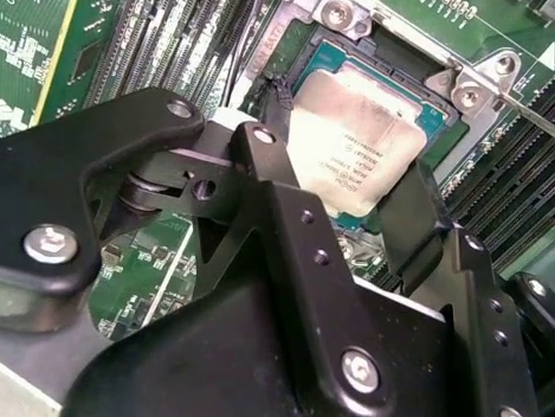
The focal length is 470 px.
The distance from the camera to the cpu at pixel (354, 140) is 14.4 cm.
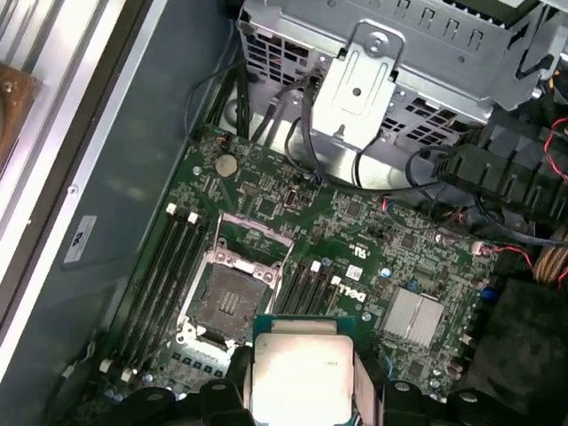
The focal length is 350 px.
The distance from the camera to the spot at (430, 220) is 32.3 cm.
